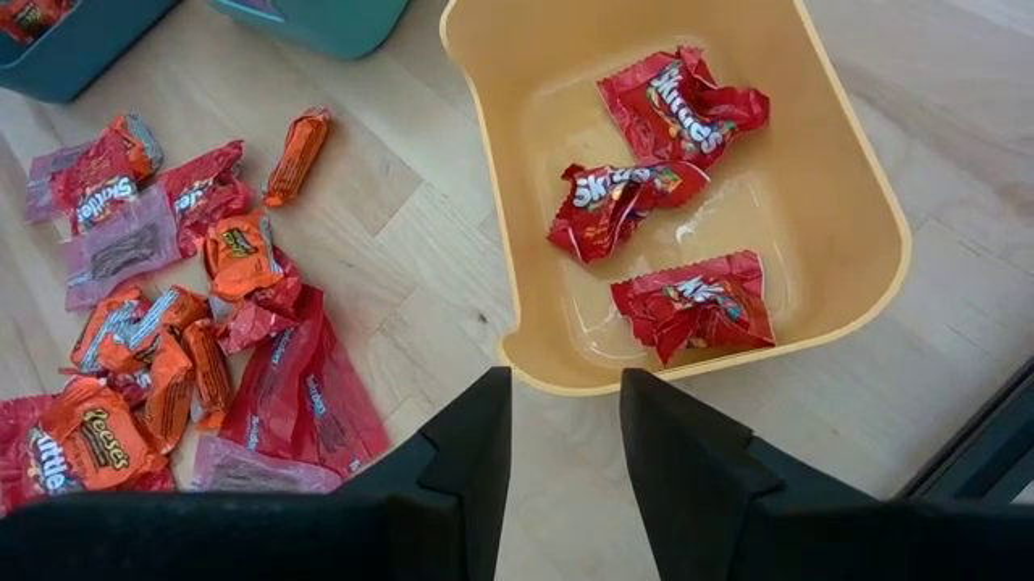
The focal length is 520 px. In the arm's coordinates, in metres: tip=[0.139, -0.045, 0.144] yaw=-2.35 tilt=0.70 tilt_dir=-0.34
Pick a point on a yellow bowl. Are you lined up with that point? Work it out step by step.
Yellow bowl: pixel (840, 210)
Where the gripper would land if it went straight down: (651, 410)
Error right in the picture ≈ 0.081 m
Error up in the picture ≈ 0.072 m
Picture right, in the arm's axes = (cos(yaw), sin(yaw)) = (cos(-2.35), sin(-2.35)) = (-0.703, -0.711)
Picture up, in the arm's axes = (-sin(yaw), cos(yaw)) = (0.711, -0.703)
Move = error right × picture right + error up × picture up = 0.081 × (-0.703, -0.711) + 0.072 × (0.711, -0.703) = (-0.006, -0.108) m
New position = tip + move = (0.139, -0.045) + (-0.006, -0.108) = (0.133, -0.153) m
Length of the move = √((-0.006)² + (-0.108)²) = 0.108 m
Lined up (within 0.02 m)? 0.108 ≥ 0.02, so no
